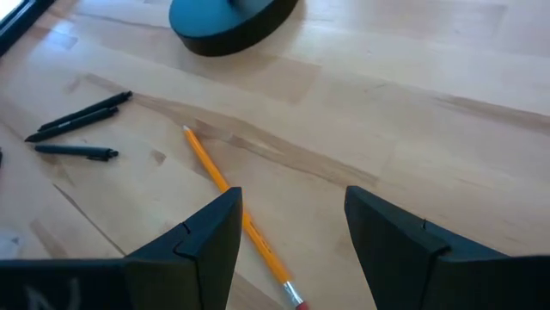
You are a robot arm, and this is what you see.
On a slide of this picture viewed from its printed side, which way from the orange pencil at (273, 263) is the black pen at (101, 114), left or right?
Answer: left
Turn the photo upside down with a half-turn. Is the black pen at (101, 114) then to the right or left of the orange pencil at (273, 263)?
Answer: right
Switching sharp focus from the black pen at (101, 114) to the orange pencil at (273, 263), should the focus distance move nearer or farther?
Answer: nearer
